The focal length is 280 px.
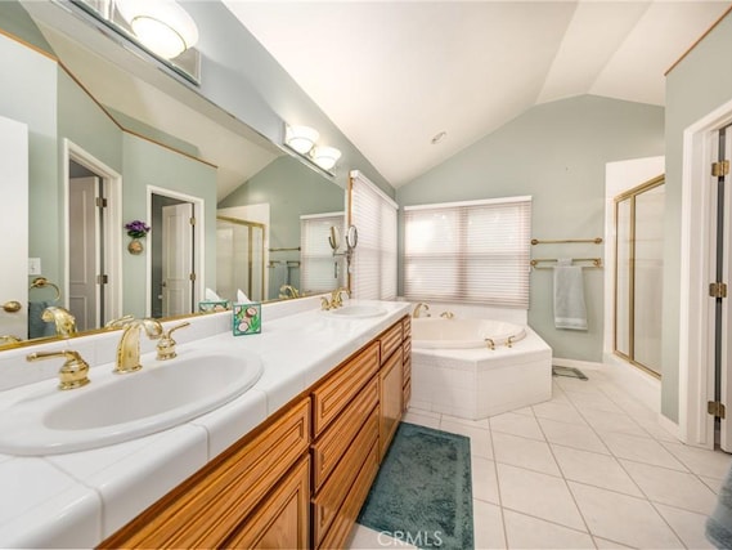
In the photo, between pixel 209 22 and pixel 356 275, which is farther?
pixel 356 275

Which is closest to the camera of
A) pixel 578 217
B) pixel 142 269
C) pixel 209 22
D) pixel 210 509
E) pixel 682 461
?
pixel 210 509

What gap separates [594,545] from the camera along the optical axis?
3.85ft

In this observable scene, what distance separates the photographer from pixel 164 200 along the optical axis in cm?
97

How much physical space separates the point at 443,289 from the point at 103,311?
10.6ft

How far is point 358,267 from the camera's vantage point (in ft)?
8.38

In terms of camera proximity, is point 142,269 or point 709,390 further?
point 709,390

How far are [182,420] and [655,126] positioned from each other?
4285 millimetres

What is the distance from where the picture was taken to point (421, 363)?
89.1 inches

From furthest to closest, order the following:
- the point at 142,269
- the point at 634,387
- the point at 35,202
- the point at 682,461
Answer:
1. the point at 634,387
2. the point at 682,461
3. the point at 142,269
4. the point at 35,202

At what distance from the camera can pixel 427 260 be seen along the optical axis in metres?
3.60

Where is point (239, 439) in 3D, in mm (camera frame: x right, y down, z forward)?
(-257, 334, 568)

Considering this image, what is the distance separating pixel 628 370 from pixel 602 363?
485mm

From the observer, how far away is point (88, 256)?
78 centimetres

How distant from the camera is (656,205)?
250cm

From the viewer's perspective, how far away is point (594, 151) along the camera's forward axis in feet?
9.96

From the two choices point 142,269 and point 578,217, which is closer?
point 142,269

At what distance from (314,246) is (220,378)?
123 cm

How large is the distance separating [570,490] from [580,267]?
232 cm

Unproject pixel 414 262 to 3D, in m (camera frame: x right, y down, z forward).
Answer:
(0.62, -0.17, 3.66)

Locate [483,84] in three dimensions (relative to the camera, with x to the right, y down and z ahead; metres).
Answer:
(0.96, -1.57, 2.36)

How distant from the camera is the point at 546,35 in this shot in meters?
2.05

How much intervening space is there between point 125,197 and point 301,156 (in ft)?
3.61
